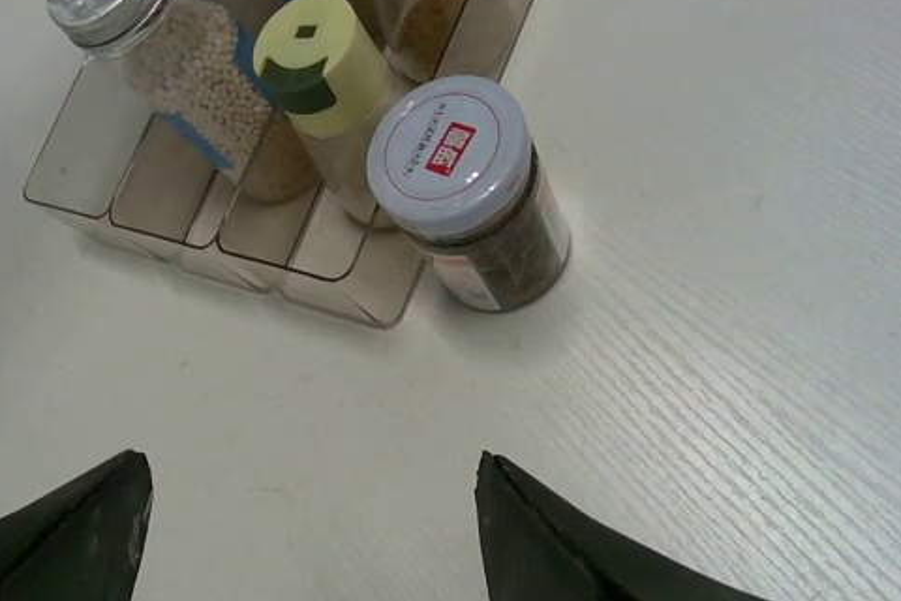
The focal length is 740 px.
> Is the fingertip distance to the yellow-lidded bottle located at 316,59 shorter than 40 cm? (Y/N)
Y
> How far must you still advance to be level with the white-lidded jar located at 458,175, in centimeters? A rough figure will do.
14 cm
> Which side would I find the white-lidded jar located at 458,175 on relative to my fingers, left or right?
right
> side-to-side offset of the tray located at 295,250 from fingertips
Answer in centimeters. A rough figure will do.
2 cm left
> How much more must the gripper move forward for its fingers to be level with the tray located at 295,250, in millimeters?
232 mm
